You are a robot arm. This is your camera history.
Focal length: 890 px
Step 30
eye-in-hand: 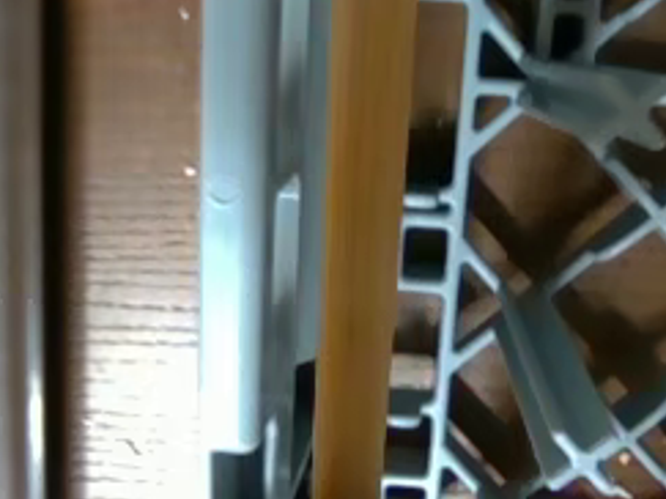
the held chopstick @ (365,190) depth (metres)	0.082
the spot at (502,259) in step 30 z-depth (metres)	0.221
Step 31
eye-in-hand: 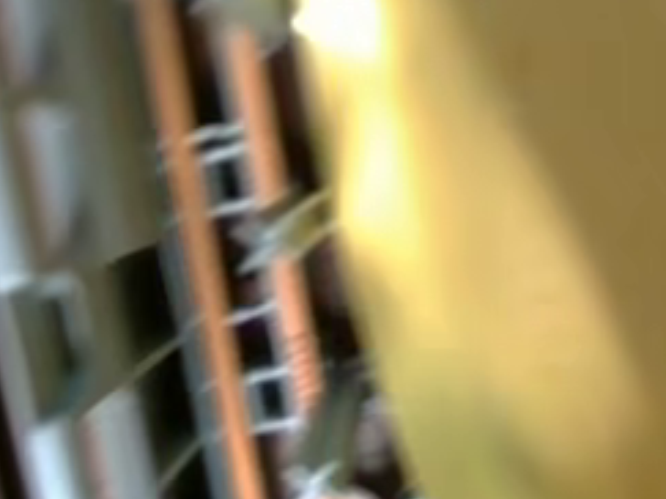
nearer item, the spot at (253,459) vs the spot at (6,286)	spot at (6,286)
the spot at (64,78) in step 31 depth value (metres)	0.214
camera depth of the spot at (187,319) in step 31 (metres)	0.264
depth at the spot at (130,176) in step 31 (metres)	0.241
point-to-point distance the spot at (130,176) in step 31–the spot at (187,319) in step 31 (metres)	0.048
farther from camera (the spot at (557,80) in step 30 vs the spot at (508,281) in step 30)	spot at (508,281) in step 30
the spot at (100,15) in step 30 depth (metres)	0.218
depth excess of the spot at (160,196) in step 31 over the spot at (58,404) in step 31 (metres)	0.063
